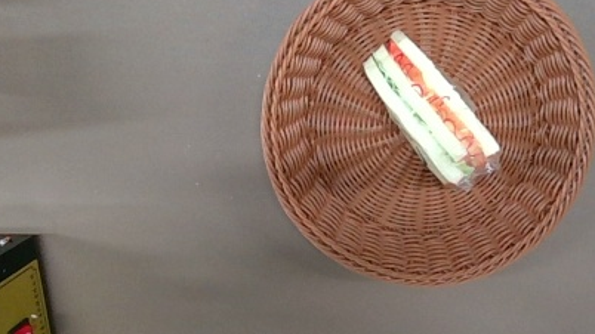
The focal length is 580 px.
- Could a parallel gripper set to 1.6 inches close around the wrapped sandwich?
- nope
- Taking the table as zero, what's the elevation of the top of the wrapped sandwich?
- 5.2 inches
